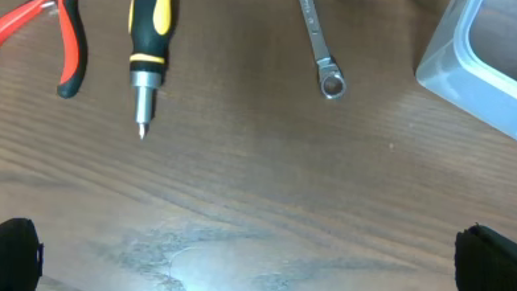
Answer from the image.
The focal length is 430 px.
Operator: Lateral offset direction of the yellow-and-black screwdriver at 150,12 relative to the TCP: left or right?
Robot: Confirmed: left.
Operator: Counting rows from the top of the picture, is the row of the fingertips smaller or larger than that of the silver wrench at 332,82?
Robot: The row number is larger for the fingertips.
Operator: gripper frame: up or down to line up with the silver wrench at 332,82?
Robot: It's down.
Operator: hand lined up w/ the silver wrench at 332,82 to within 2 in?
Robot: no
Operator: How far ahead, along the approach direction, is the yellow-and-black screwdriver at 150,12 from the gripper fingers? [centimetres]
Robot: Close to 22.7 cm.
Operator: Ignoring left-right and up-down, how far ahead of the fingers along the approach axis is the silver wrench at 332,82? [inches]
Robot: 8.7 in ahead.
